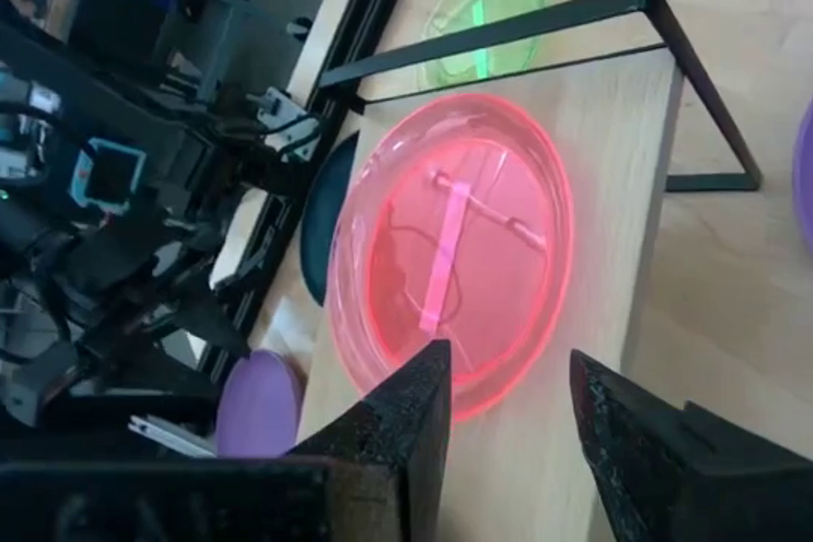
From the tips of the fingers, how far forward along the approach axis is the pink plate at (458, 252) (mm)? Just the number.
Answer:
130
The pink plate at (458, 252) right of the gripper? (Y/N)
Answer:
N
